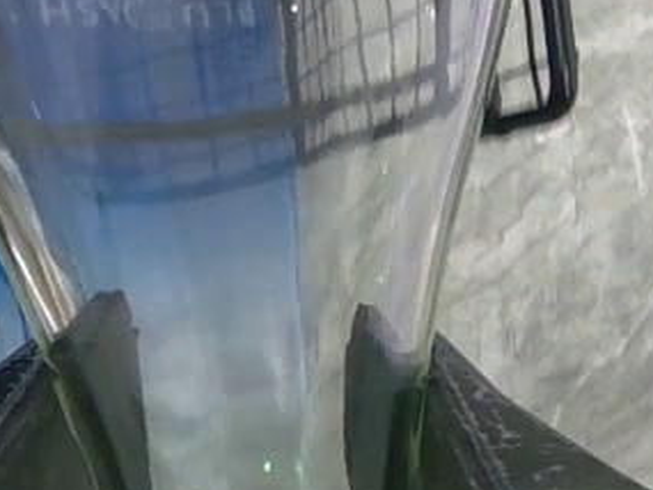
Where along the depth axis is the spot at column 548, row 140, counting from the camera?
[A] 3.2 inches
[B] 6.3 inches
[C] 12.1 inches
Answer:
C
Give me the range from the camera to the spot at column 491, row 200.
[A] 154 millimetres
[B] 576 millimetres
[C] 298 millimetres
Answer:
C
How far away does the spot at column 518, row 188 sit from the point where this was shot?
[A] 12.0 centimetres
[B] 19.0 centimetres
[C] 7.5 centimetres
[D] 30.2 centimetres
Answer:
D
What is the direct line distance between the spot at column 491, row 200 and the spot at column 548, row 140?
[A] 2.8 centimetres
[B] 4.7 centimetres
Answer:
A
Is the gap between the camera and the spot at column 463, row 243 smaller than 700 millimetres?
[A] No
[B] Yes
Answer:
B
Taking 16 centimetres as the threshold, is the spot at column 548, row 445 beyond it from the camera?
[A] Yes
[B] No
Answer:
B
